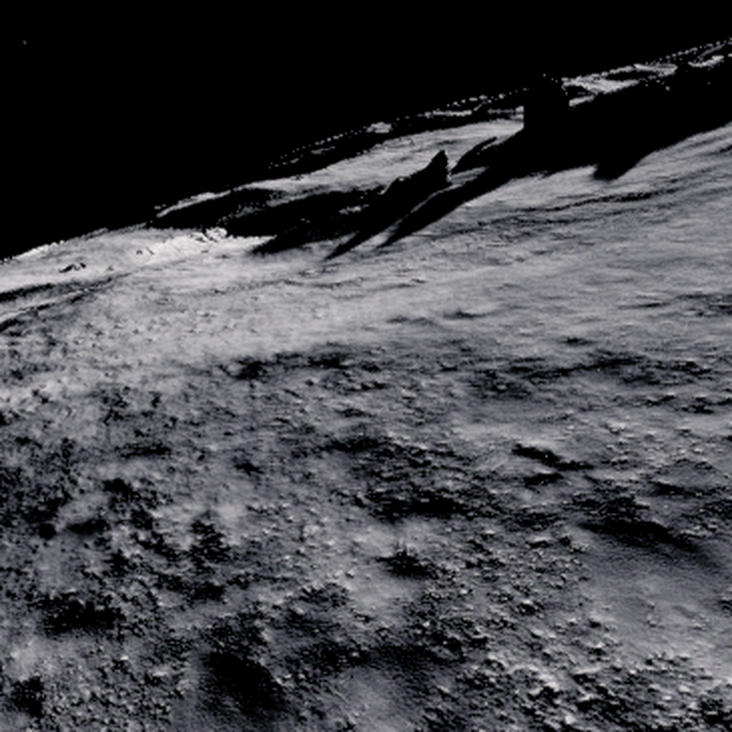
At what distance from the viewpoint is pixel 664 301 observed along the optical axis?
12206mm

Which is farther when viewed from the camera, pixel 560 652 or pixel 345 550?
pixel 345 550

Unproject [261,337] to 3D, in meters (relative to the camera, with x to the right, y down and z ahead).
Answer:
(-2.81, -0.84, 17.08)

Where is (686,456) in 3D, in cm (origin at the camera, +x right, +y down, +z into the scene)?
(358, 94, 761)

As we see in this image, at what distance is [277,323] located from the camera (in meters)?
18.2

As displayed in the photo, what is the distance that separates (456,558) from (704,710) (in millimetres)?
2611

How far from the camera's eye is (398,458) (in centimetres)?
939

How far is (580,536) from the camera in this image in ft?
23.0

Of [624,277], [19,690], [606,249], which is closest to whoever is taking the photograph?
[19,690]

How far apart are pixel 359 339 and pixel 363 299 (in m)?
4.11

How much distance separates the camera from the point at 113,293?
28012 millimetres

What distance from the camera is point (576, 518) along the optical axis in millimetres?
7254

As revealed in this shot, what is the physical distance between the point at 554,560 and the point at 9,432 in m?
12.6

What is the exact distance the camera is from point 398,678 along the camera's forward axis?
6072 mm

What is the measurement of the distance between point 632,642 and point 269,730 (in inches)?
123

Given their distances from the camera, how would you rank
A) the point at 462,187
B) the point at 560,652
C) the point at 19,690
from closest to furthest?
1. the point at 560,652
2. the point at 19,690
3. the point at 462,187

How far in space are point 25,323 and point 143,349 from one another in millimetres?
11178

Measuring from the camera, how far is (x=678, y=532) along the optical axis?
6651 millimetres

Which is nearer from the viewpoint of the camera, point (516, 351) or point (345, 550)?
point (345, 550)

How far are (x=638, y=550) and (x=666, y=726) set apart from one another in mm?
1786

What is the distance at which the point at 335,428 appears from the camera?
424 inches

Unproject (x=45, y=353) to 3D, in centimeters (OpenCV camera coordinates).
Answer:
(-1067, -50, 2099)

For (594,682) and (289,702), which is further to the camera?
(289,702)
